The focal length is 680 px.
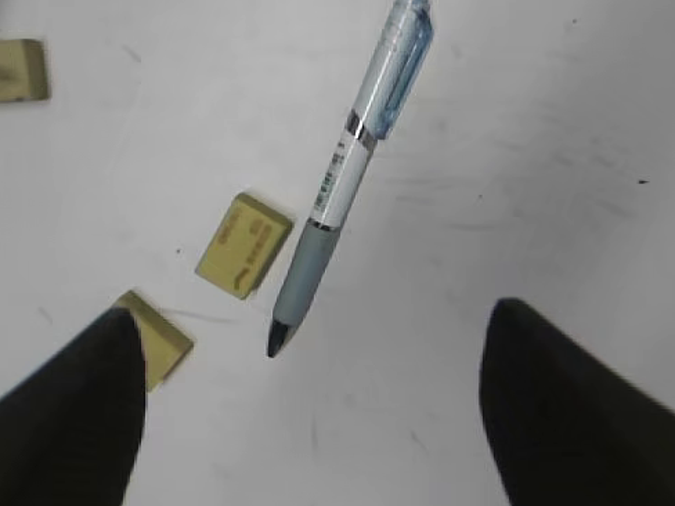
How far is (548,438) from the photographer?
97 mm

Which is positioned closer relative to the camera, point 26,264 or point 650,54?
point 650,54

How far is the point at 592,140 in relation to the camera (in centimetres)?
22.4

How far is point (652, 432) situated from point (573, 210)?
0.522ft

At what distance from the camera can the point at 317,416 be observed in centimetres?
25.9

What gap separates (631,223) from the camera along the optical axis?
0.230m

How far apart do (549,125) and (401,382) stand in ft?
0.343

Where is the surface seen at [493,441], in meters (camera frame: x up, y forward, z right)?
(-0.032, 0.120, 0.027)

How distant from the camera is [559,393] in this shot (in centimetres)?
9.3

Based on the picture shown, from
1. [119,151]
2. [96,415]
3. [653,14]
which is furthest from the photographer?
[119,151]

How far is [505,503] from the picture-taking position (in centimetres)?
26.1

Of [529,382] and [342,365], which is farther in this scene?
[342,365]

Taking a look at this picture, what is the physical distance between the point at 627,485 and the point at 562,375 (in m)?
0.020

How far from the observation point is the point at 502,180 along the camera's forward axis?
230mm

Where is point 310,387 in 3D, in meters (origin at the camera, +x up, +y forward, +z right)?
(-0.050, 0.256, -0.010)

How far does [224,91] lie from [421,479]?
0.160 m

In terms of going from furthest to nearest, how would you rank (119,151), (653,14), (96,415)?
(119,151) > (653,14) > (96,415)

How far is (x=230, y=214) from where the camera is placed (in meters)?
0.231

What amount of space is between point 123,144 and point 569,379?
0.188 metres

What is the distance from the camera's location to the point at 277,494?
0.270m

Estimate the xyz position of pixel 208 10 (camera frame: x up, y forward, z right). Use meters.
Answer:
(0.082, 0.224, -0.044)

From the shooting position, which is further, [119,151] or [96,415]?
[119,151]

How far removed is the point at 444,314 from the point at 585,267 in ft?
0.165
